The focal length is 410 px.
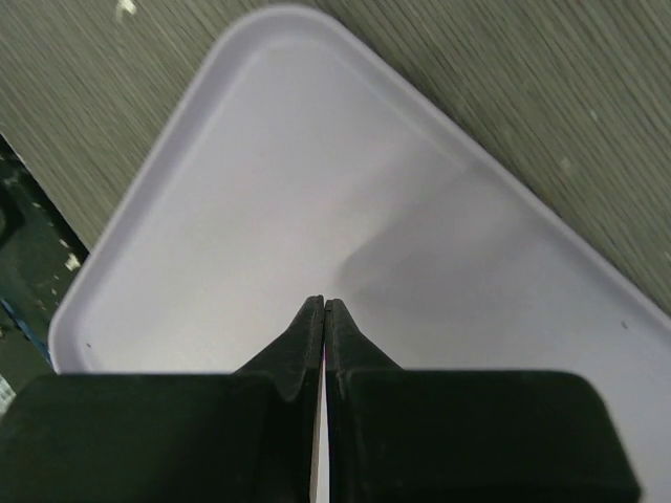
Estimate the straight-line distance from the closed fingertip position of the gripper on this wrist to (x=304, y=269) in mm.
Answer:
28

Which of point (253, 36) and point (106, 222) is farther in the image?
point (106, 222)

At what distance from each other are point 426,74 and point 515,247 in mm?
69

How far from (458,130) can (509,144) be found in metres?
0.018

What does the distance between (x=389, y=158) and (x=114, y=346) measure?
0.171 metres

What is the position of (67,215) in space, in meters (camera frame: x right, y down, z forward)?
(-0.132, -0.021, 0.206)

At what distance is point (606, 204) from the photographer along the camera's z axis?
13.6 centimetres

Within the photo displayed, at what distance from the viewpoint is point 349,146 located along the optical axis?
156mm

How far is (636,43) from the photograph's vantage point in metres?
0.125

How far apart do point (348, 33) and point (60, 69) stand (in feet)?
0.448

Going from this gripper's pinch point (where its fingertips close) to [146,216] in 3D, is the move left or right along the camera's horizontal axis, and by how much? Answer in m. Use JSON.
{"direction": "left", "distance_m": 0.082}

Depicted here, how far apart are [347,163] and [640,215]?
10.1cm

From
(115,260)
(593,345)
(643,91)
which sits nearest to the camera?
(643,91)

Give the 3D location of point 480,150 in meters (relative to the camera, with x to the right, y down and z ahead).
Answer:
(0.053, -0.037, 0.143)

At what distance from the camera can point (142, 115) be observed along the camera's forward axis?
0.591ft

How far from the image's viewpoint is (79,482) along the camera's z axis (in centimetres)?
3.0

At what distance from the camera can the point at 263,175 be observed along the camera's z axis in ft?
0.553

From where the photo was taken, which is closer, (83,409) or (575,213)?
(83,409)

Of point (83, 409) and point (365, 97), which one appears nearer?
point (83, 409)

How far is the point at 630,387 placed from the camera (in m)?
0.148

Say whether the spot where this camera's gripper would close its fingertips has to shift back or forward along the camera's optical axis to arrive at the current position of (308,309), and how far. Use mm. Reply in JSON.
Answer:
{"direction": "back", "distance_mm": 22}

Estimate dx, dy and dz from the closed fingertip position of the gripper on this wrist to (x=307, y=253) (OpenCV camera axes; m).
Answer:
(-0.007, -0.019, 0.022)

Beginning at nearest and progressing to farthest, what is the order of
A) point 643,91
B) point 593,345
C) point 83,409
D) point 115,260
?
point 83,409 → point 643,91 → point 593,345 → point 115,260

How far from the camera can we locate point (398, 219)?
15.7 centimetres

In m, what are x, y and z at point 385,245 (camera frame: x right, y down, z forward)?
(0.022, -0.004, 0.162)

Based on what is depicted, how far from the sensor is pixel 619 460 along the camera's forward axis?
0.102ft

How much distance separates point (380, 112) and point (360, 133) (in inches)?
0.41
